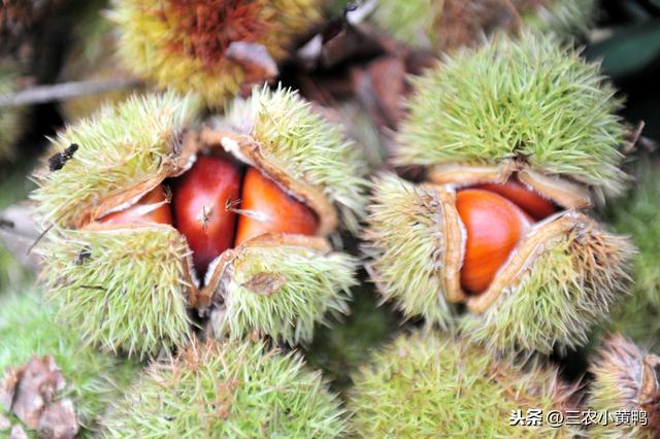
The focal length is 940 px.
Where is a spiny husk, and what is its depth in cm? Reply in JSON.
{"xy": [165, 252], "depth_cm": 25.4}
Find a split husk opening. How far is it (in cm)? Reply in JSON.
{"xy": [224, 260], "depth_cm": 26.0}
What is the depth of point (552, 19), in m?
0.289
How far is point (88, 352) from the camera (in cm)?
27.5
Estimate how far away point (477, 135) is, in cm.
26.3
